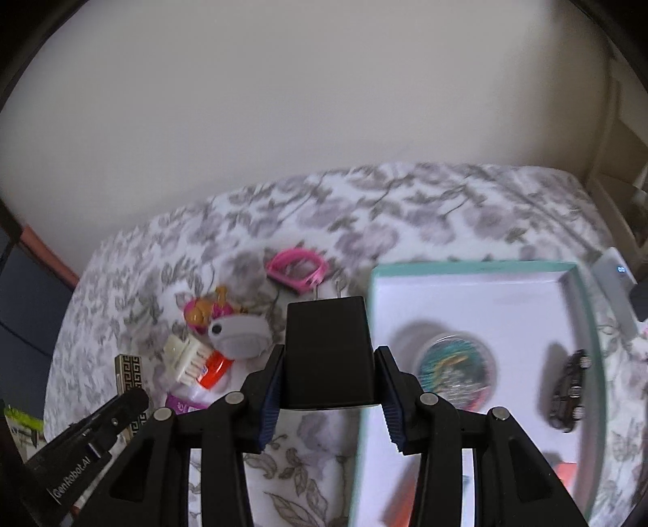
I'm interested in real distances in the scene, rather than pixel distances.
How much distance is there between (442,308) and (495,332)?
58 millimetres

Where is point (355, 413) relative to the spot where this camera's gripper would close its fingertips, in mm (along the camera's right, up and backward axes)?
(21, -70, -58)

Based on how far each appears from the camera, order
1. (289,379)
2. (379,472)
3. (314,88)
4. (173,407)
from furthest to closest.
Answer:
1. (314,88)
2. (173,407)
3. (379,472)
4. (289,379)

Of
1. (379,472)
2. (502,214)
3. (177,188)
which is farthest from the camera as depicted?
(177,188)

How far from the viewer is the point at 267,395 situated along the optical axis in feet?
0.269

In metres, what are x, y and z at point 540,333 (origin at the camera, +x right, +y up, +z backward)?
(0.200, -0.045, -0.170)

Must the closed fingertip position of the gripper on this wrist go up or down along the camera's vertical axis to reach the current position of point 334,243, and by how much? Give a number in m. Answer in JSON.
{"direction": "up", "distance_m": 0.084}

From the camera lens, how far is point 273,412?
3.29 inches

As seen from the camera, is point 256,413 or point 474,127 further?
point 474,127

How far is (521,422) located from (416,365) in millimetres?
117

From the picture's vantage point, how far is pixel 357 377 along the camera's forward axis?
95mm

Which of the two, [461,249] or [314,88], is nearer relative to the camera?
[461,249]

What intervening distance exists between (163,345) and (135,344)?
0.249 feet

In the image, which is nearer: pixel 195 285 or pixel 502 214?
pixel 502 214

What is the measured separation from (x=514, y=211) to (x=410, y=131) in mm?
189

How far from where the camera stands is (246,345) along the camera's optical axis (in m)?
0.214

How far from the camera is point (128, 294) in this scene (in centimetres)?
35.5

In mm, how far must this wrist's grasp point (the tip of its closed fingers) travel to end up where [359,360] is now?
33

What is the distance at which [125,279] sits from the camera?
1.259ft

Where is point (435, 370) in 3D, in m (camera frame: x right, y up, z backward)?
(0.077, -0.061, -0.160)

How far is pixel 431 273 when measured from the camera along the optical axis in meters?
0.216

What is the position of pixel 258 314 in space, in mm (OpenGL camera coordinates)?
(-75, -31, -260)

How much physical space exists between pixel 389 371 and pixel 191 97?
0.452 meters

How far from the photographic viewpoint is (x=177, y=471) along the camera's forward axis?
4.9cm

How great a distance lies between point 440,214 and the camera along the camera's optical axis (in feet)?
0.884

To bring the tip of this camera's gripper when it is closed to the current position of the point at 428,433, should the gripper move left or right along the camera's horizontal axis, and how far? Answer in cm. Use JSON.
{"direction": "right", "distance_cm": 3.0}

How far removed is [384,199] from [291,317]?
0.245m
